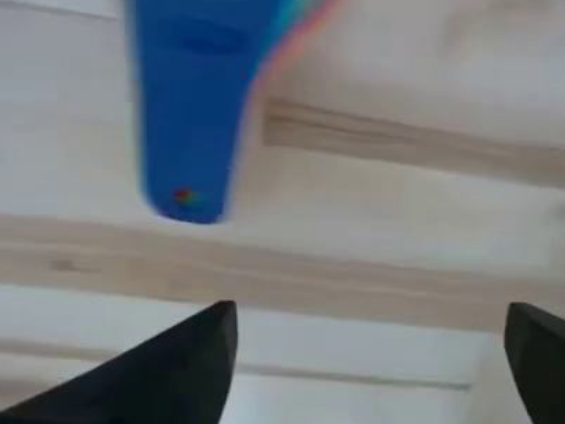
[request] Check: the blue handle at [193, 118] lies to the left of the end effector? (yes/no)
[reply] Yes
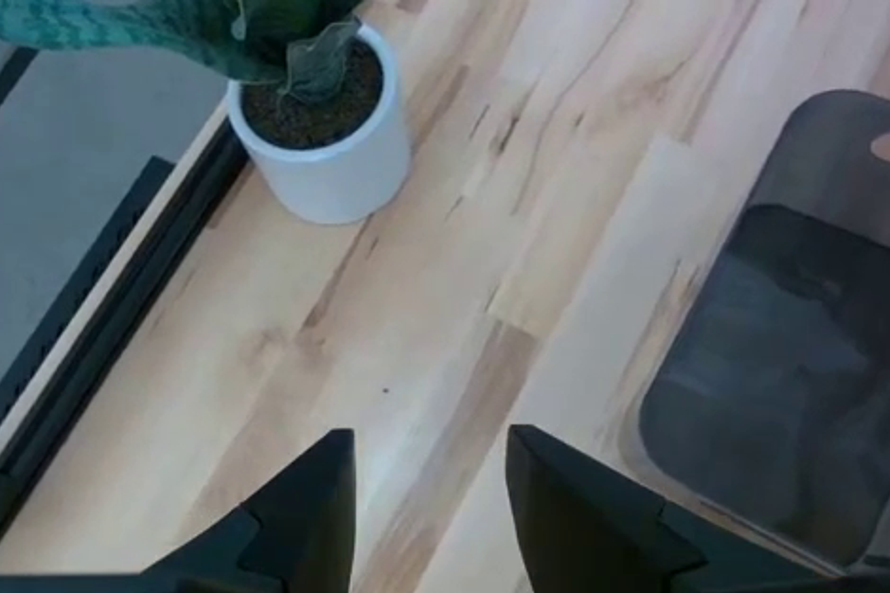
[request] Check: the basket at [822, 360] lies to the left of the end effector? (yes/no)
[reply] No
